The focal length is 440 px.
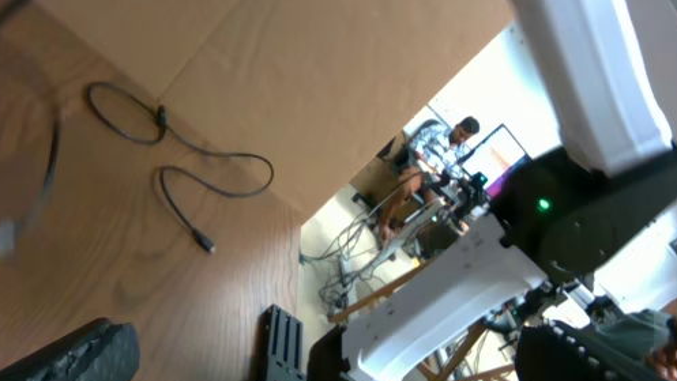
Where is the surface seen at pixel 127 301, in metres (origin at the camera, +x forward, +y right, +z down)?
(0.495, -0.240, 0.126)

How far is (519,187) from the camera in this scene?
379 mm

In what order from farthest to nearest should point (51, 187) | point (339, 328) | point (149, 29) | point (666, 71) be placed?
point (666, 71) → point (149, 29) → point (51, 187) → point (339, 328)

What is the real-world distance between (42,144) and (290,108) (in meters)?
0.459

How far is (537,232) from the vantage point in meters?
0.343

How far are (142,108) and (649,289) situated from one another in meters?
5.481

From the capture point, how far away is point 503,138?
9.910 ft

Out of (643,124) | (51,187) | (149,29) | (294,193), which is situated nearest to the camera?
(643,124)

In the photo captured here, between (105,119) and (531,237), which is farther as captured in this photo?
(105,119)

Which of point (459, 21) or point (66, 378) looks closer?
point (66, 378)

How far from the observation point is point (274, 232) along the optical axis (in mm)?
872

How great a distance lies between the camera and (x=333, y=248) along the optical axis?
3.307m

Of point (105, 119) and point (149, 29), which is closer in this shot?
point (105, 119)

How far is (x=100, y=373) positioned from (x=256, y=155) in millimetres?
872

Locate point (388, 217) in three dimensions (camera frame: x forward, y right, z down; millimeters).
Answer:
(3714, 418, 221)

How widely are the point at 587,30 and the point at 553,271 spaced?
7.09 inches

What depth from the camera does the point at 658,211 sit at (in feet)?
1.081

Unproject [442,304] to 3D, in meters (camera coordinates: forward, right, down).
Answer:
(0.392, 0.091, 0.100)

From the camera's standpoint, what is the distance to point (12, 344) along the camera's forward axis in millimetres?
375

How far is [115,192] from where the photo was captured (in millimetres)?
602

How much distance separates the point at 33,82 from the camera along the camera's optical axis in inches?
24.68

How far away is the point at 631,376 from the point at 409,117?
89.2 centimetres
